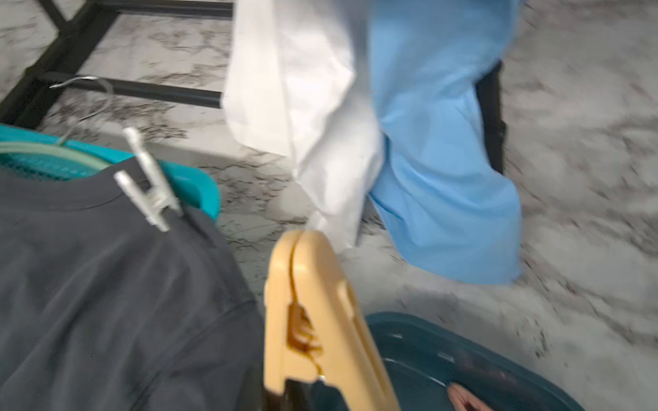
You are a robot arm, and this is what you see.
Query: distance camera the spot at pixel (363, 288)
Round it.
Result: 34 centimeters
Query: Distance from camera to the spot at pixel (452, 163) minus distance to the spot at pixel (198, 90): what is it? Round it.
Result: -15 centimeters
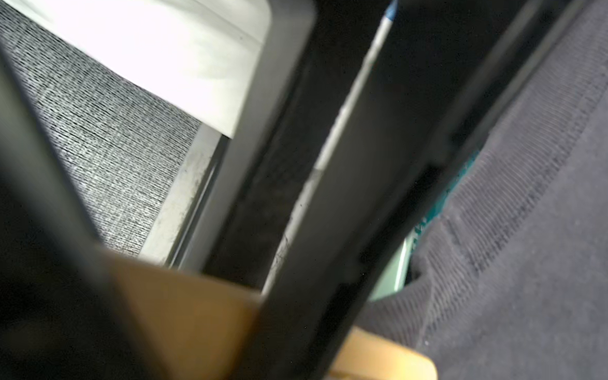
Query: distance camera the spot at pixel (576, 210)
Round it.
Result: 9 centimeters
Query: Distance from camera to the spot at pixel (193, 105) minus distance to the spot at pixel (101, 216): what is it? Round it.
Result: -19 centimeters
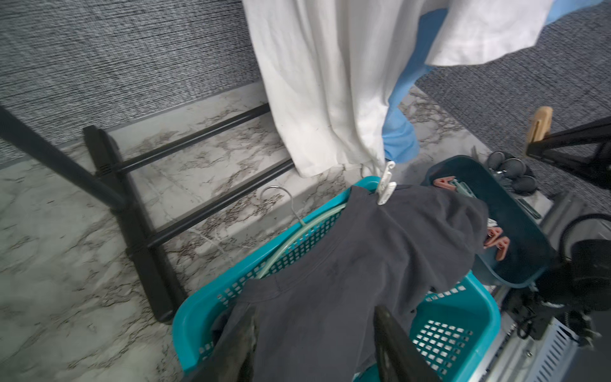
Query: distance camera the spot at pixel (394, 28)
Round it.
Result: 27 centimeters
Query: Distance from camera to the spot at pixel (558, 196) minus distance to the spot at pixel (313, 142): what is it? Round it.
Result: 12 centimeters
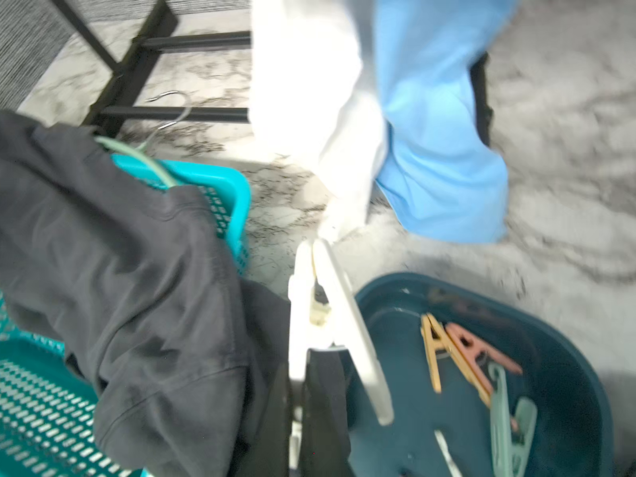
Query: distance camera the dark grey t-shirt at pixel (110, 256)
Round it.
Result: 21 centimeters
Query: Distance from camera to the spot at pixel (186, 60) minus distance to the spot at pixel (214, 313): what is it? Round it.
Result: 32 centimeters
